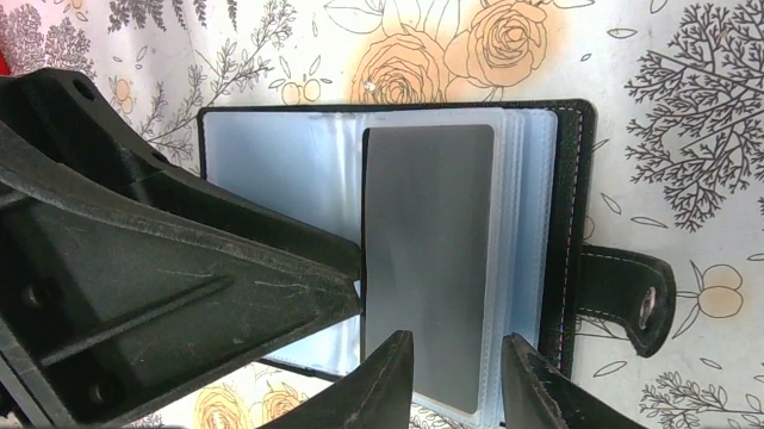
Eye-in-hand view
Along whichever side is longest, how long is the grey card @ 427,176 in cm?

8.5 centimetres

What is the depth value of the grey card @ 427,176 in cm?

15.7 centimetres

